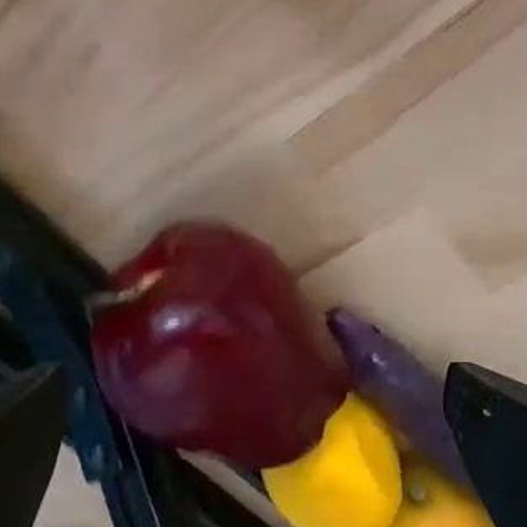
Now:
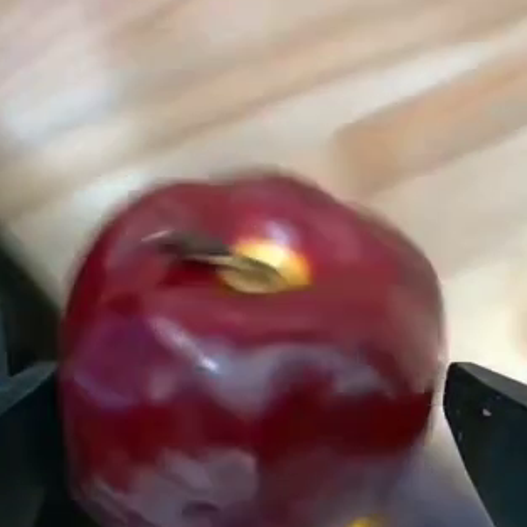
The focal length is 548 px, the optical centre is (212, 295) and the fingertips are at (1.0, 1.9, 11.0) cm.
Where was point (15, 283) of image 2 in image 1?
[97, 282]
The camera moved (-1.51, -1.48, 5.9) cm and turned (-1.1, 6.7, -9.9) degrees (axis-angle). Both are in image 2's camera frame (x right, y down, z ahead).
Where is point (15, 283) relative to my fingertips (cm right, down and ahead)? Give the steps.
Same point in image 1: (97, 282)
Lens distortion: small
Corrected for the turn = (97, 282) rotated by (1.1, -6.7, 9.9) degrees = (33, 245)
Parallax in y = 245 - 283 = -38 px
Pixels from centre = 245 - 295 = -50 px
Depth = (focal length * move down - pixels from centre * move ahead) / parallax = (548 * (-1.48) - (-50) * 5.9) / (-38) = (-811.04 - (-295)) / (-38) = -516.04 / (-38) = 13.6 cm
Right of the camera = (x - centre x) * depth / focal length = (15 - 212) * 13.6 / 548 = -4.9 cm
Down from the camera = (y - centre y) * depth / focal length = (283 - 295) * 13.6 / 548 = -0.3 cm
From the fingertips = (right, down, depth) - fingertips = (-4.9, -0.3, 13.6) - (1.0, 1.9, 11.0) = (-5.9, -2.2, 2.6) cm
Between the fingers? no
